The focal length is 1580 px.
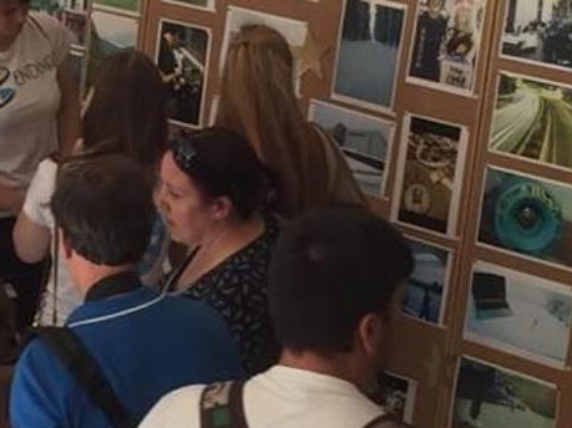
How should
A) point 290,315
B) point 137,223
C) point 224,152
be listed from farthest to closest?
point 224,152, point 137,223, point 290,315

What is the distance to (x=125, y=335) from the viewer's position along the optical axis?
2.34 metres

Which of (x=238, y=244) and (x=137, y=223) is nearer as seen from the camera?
(x=137, y=223)

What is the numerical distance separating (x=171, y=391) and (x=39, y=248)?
1013 millimetres

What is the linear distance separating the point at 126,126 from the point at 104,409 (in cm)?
101

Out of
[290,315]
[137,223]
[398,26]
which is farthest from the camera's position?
[398,26]

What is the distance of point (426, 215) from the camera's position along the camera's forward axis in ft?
12.8

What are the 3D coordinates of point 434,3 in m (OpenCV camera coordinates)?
(0.34, -0.49, 3.74)

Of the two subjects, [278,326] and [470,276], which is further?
[470,276]

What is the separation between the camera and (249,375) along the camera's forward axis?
2.85 meters

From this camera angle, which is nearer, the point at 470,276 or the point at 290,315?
the point at 290,315

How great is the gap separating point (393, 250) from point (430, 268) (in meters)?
1.90

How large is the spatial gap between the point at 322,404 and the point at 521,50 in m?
1.89

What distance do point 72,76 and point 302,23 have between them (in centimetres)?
62

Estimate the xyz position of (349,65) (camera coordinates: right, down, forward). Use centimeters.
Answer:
(15, -36, 391)

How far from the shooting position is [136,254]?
7.97 ft

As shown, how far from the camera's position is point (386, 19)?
3.82 m

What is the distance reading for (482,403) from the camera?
3.96m

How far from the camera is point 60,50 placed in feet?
13.3

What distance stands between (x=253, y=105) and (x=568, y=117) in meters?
0.73

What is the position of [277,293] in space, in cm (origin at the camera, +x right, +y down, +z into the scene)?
(-1, 10, 203)

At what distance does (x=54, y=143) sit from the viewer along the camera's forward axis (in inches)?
161

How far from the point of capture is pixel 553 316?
378cm
